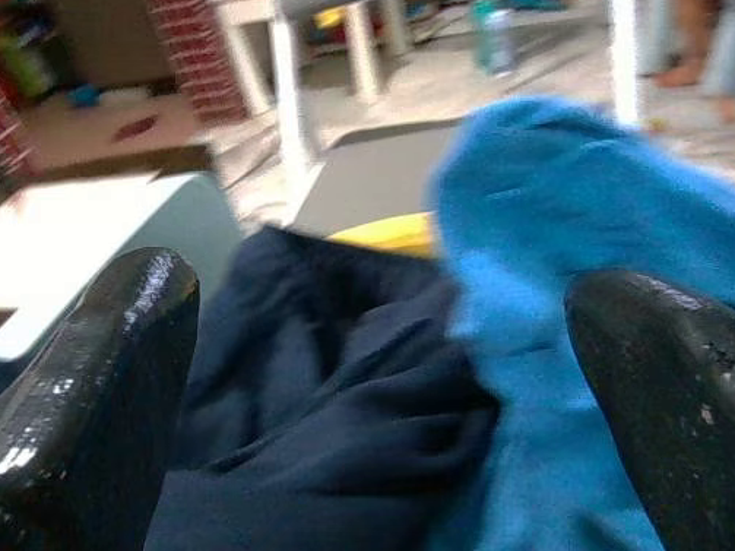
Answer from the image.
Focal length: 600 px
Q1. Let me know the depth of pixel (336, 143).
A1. 872 millimeters

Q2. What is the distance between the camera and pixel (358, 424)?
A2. 154 millimeters

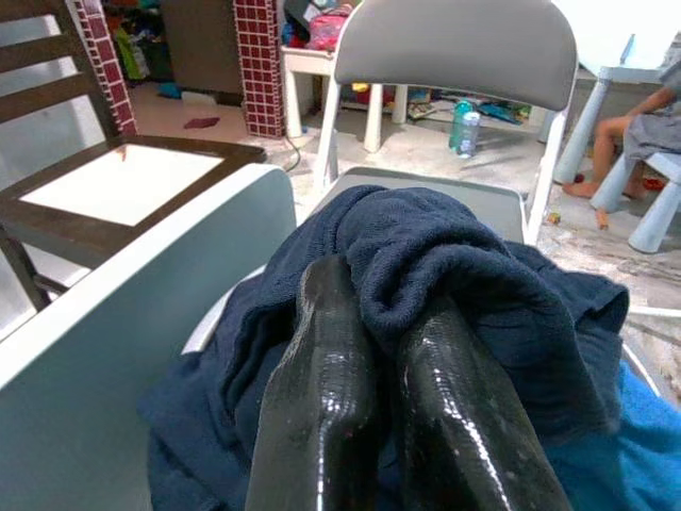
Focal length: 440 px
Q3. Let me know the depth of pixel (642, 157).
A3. 1392 millimeters

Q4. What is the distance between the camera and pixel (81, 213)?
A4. 774 millimeters

